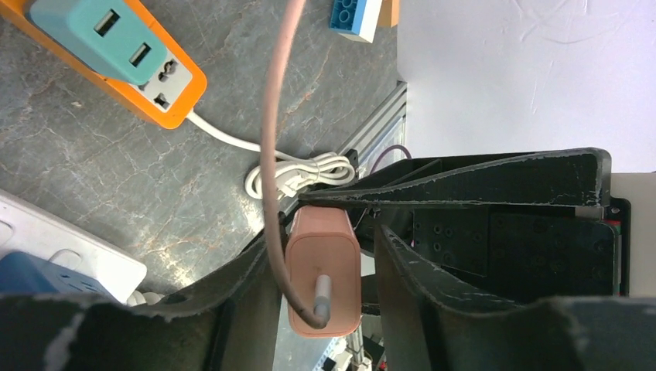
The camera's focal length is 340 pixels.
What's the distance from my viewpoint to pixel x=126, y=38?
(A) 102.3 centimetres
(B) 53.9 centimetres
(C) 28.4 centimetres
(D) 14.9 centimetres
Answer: D
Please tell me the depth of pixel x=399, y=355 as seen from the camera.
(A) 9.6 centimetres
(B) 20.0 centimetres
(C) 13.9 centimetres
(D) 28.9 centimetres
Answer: A
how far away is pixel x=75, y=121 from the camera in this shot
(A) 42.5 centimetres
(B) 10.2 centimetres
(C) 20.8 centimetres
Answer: C
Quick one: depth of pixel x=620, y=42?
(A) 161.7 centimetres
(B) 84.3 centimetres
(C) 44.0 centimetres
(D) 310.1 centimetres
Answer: C
